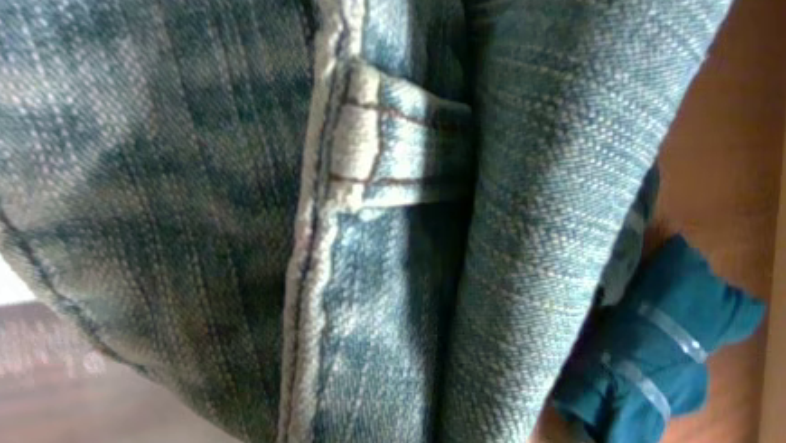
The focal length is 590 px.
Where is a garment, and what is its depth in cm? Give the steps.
Position in the image: (636, 375)
Edges: (589, 435), (718, 278)
Apparent size = sqrt((718 - 589)^2 + (435 - 278)^2) = 203 px
Actual size: about 18.5 cm
Depth = focal length * actual size / apparent size = 590 * 18.5 / 203 = 53.8 cm
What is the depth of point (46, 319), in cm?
29.8
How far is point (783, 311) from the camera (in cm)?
75.1
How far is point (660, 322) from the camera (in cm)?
51.4
